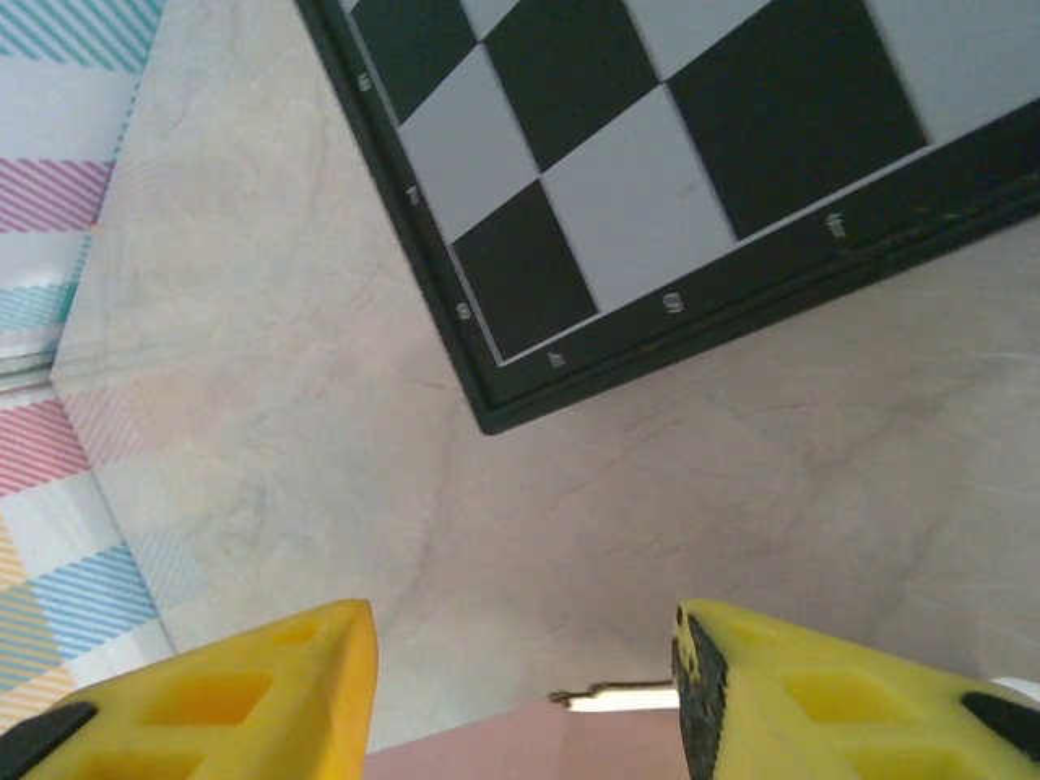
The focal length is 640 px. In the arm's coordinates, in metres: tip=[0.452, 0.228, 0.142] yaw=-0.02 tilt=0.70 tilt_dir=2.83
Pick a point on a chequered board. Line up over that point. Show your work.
Chequered board: pixel (605, 150)
Going straight down, the gripper lands at: (790, 420)
Gap right in the picture ≈ -0.037 m
Gap up in the picture ≈ 0.074 m
Picture right, in the arm's axes = (cos(yaw), sin(yaw)) = (cos(-0.02), sin(-0.02)) = (1.000, -0.020)
Picture up, in the arm's axes = (-sin(yaw), cos(yaw)) = (0.020, 1.000)
Move = gap right · picture right + gap up · picture up = -0.037 · (1.000, -0.020) + 0.074 · (0.020, 1.000) = (-0.036, 0.075) m
Target = tip + move = (0.452, 0.228) + (-0.036, 0.075) = (0.416, 0.303) m
Distance to move = √((-0.036)² + 0.075²) = 0.083 m
Lined up to begin with (within 0.02 m)? 0.083 ≥ 0.02, so no
